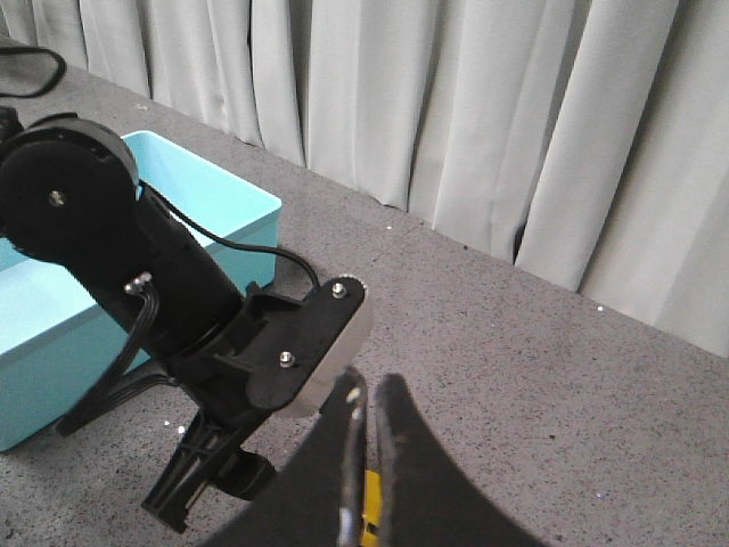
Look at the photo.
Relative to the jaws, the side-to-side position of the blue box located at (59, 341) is twenty-three centimetres left.
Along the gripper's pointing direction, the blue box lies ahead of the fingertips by twenty-eight centimetres.
